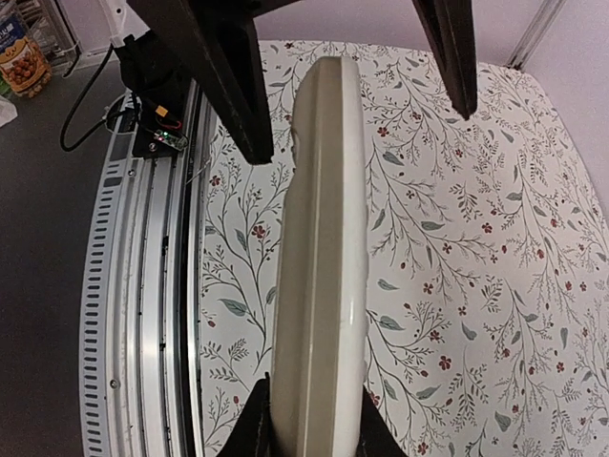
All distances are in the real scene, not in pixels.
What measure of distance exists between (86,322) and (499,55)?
0.969 meters

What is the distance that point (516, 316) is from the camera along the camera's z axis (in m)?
0.360

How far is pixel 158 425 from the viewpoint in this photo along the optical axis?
28.6 centimetres

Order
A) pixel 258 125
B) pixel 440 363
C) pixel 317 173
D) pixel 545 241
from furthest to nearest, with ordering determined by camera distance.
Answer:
pixel 545 241
pixel 440 363
pixel 258 125
pixel 317 173

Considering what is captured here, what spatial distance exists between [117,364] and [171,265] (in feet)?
0.445

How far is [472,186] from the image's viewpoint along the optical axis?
43.6cm

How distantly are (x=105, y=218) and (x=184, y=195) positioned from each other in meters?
0.115

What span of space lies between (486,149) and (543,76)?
356mm

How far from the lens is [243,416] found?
0.072 metres

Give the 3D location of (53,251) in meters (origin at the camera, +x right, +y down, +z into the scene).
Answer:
(-0.340, 0.032, 0.350)

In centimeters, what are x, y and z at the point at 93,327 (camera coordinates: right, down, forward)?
(-25.2, 11.9, 31.9)

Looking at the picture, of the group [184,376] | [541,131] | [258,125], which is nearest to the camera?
[258,125]

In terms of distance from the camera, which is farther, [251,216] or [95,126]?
[95,126]

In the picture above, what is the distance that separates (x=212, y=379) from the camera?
31.4cm

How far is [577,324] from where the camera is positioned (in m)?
0.357

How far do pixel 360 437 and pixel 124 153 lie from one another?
1.558ft

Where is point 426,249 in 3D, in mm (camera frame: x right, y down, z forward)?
(153, 27, 390)

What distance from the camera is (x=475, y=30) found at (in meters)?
0.565

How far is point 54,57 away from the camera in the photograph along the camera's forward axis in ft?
1.651

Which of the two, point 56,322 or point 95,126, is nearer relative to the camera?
point 56,322

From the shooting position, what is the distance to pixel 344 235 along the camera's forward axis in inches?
2.72

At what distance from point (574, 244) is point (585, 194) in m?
0.136

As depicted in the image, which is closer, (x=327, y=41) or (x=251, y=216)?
(x=251, y=216)
